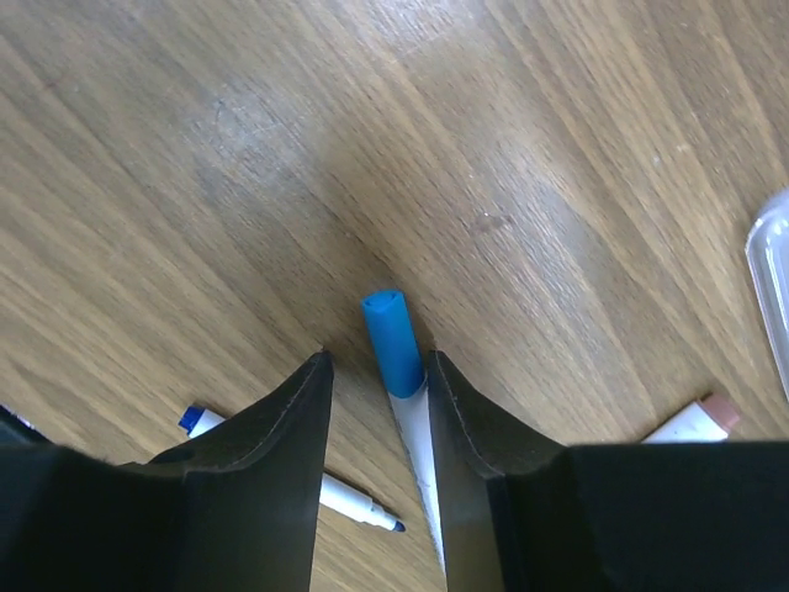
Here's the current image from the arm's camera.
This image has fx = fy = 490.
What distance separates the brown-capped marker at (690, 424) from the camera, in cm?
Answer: The brown-capped marker at (690, 424) sits about 15.2cm away.
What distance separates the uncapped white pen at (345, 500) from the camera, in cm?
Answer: The uncapped white pen at (345, 500) sits about 16.6cm away.
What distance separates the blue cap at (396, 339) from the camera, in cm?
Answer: The blue cap at (396, 339) sits about 13.9cm away.
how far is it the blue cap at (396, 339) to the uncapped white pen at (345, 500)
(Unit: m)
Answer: Somewhere around 0.066m.
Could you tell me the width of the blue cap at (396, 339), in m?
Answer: About 0.013m, judging by the image.
